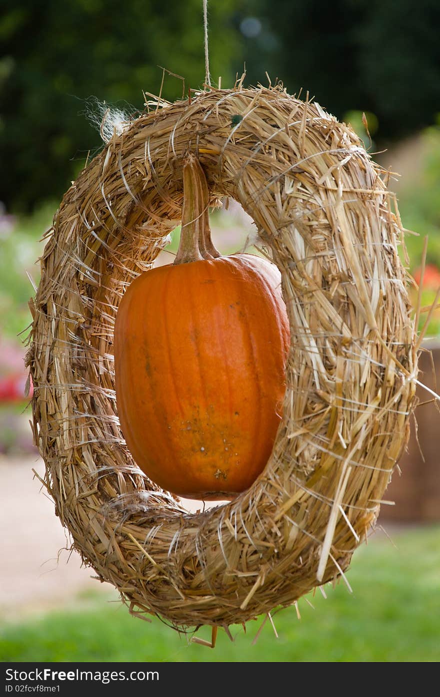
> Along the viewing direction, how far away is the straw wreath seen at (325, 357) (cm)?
The camera is 85.5 centimeters from the straw wreath seen at (325, 357).
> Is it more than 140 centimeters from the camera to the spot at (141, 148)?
no
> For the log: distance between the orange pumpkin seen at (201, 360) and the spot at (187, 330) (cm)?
I get 2.9 centimeters.
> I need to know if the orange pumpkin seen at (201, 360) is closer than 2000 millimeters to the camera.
yes
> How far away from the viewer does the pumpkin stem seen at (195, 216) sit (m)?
It's roughly 0.975 meters from the lens.
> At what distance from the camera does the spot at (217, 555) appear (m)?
The camera is 0.895 meters from the spot at (217, 555).
